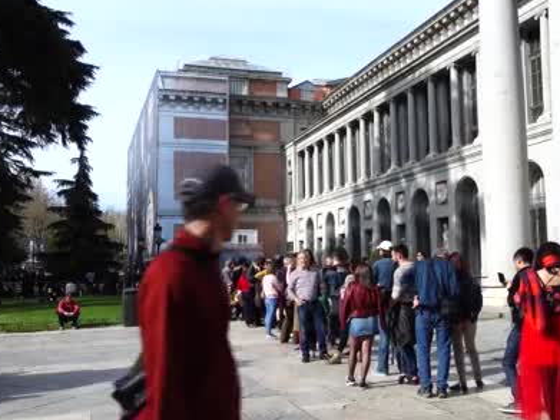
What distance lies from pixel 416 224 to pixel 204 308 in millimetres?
34688

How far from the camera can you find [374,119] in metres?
42.2

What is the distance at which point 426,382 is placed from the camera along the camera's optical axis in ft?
27.2

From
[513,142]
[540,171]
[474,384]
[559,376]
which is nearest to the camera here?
[559,376]

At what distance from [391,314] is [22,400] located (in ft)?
16.7

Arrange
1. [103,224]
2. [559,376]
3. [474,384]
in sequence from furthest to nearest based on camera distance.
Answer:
[103,224] > [474,384] > [559,376]

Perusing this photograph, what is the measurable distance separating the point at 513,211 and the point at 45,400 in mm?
12219

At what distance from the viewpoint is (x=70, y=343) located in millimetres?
16740

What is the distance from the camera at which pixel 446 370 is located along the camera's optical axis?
8163mm

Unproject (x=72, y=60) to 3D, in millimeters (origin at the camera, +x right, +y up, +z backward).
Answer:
(-8744, 6280, -28991)

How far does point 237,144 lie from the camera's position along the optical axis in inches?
2256

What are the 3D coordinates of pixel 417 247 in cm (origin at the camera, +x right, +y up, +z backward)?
(743, -201, -3665)

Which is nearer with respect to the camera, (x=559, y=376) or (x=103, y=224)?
(x=559, y=376)

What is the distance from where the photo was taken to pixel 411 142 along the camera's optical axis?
36.9m

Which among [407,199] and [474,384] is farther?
[407,199]

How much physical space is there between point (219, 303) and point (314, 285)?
9086 mm

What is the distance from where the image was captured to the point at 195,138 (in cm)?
5460

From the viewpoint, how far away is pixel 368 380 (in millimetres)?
9694

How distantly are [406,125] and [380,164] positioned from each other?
3.73 m

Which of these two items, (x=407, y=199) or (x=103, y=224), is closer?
(x=407, y=199)

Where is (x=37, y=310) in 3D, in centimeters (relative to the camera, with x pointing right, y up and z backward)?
(-1052, -436, -3001)

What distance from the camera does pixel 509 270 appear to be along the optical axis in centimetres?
1690

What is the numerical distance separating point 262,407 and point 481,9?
13.9m
